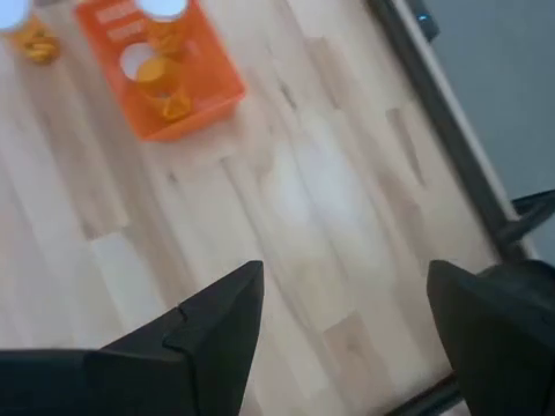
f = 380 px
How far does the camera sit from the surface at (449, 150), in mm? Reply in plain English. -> From the viewpoint of this photo, the surface at (449, 150) is 426 millimetres away.
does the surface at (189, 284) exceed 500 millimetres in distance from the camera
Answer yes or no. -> no
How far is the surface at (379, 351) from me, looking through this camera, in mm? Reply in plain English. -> The surface at (379, 351) appears at a camera distance of 388 millimetres.
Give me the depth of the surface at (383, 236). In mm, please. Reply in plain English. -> The surface at (383, 236) sits 409 millimetres from the camera.
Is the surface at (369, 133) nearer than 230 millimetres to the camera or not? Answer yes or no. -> no
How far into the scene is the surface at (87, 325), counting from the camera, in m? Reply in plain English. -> Seen from the camera, the surface at (87, 325) lies at a depth of 0.382 metres.
